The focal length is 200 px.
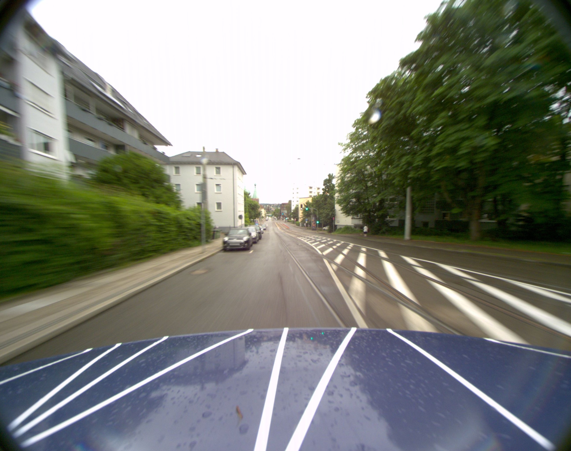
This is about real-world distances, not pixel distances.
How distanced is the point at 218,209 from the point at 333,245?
2709 centimetres

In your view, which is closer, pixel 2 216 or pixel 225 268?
pixel 2 216

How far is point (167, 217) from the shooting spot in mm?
10731

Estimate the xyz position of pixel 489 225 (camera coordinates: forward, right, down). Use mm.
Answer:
(25768, 26026, -268)

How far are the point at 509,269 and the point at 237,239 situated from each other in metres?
12.4

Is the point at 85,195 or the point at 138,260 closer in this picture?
the point at 85,195

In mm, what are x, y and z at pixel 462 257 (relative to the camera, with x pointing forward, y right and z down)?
(10842, 9537, 1597)

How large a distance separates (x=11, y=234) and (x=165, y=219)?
577 cm

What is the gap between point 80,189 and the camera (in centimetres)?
618

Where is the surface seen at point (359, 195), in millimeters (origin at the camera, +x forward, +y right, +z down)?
(26517, 9610, -4239)

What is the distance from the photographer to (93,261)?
5.99 meters

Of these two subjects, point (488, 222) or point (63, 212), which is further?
point (488, 222)

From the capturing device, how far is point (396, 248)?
48.6 feet

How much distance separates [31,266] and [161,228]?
18.6 ft

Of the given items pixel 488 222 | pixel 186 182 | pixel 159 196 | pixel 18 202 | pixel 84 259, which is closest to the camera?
pixel 18 202

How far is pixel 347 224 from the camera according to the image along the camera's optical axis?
3988 centimetres

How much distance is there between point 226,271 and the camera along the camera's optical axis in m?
7.36

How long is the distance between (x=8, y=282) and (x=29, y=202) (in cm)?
168

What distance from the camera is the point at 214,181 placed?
3627cm

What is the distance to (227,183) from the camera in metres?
36.5

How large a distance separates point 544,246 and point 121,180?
95.0 ft

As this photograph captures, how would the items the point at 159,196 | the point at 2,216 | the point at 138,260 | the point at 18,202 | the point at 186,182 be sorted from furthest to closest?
the point at 186,182, the point at 159,196, the point at 138,260, the point at 18,202, the point at 2,216

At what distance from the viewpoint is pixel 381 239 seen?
2245 centimetres
